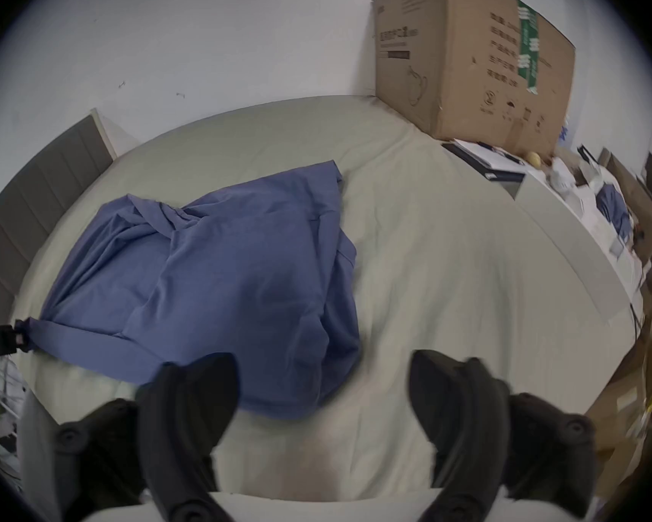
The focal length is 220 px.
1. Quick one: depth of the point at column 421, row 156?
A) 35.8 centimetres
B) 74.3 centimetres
A)
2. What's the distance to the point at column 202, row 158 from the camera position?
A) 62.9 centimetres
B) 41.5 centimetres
B)
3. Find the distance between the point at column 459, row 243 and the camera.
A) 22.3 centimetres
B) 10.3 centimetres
A)
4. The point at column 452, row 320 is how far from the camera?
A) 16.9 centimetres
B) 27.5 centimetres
A)
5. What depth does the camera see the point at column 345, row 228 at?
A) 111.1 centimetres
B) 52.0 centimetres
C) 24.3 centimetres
C)
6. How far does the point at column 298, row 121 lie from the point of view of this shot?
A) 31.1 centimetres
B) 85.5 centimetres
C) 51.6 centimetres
C)
